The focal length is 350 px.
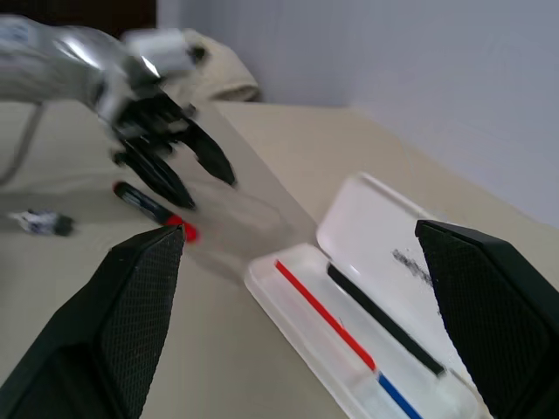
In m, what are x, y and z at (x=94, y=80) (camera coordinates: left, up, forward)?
(0.146, 0.104, 0.276)

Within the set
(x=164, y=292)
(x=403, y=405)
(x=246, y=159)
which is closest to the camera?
(x=164, y=292)

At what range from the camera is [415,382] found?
269 millimetres

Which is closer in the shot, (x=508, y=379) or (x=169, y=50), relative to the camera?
(x=508, y=379)

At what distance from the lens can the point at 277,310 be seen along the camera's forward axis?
294mm

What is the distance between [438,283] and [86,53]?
0.987 feet

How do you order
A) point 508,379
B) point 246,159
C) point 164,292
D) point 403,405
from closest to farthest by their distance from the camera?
1. point 508,379
2. point 164,292
3. point 403,405
4. point 246,159

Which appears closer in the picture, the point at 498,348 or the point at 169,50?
the point at 498,348

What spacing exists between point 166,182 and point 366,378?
22.6 cm

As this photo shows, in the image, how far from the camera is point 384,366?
27.7 cm

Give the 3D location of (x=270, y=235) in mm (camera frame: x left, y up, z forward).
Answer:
(5, -28, 376)

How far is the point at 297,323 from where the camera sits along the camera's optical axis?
292mm

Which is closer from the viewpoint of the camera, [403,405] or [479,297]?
[479,297]

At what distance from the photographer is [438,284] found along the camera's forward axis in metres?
0.090

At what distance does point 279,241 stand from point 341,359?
0.139 meters

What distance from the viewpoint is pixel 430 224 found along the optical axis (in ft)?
0.322

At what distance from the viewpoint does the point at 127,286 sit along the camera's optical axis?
0.066 metres

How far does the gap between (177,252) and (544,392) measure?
0.087 metres

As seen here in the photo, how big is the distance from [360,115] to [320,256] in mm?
584

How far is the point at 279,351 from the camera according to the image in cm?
26.5

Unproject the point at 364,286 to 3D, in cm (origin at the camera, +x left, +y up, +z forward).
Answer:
(-8.7, -7.6, 33.4)

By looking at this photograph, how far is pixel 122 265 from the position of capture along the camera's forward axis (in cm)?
7.0
